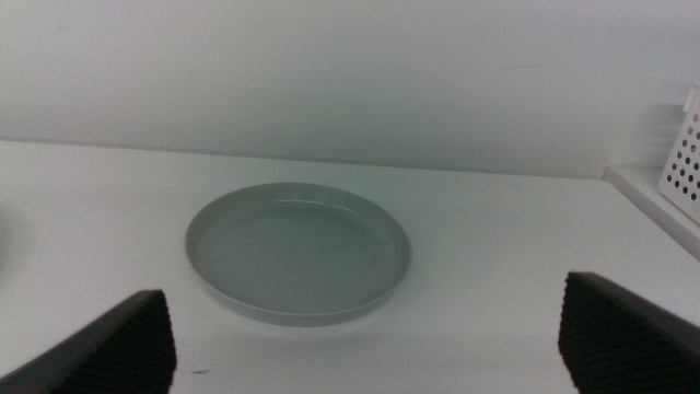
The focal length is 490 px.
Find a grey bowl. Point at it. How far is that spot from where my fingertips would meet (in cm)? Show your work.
Where the fingertips would meet: at (373, 333), depth ≈ 11.9 cm
Grey bowl: at (298, 247), depth ≈ 43.4 cm
Forward = object depth − fingertip depth = 43.4 − 11.9 = 31.5 cm
Right of the fingertips ≈ -4.7 cm
Down from the fingertips ≈ 1.0 cm
Straight-line distance = √(forward² + right² + down²) = √(31.5² + (-4.7)² + 1.0²) = 31.9 cm
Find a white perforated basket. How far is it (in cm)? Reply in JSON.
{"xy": [679, 182], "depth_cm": 56.6}
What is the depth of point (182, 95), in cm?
59.0
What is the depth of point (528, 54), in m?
0.60
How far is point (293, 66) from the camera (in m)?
0.58
